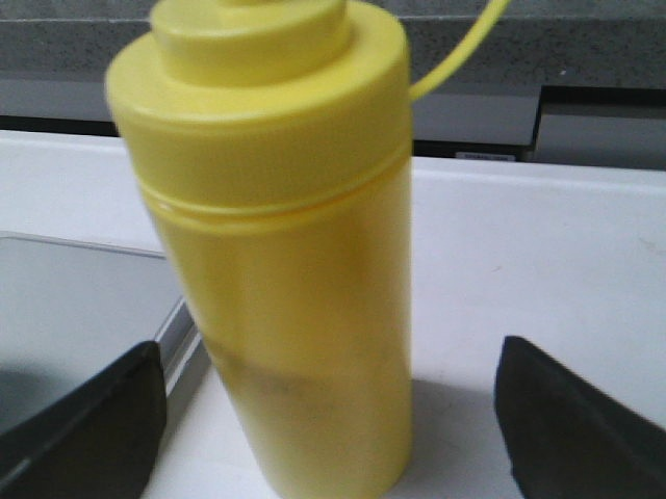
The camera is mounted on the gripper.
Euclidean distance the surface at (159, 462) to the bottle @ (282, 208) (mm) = 162
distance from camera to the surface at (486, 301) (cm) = 25.6
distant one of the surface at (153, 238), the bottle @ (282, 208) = surface at (153, 238)
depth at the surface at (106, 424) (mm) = 88
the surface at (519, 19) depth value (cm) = 27.7
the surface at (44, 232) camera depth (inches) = 13.4
